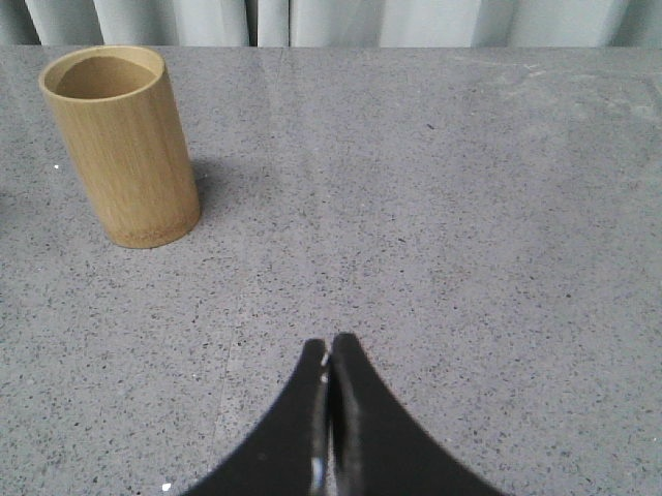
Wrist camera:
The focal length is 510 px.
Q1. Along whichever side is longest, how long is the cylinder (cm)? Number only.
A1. 14.8

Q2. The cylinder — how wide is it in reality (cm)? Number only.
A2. 7.5

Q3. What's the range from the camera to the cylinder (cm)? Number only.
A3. 34.0

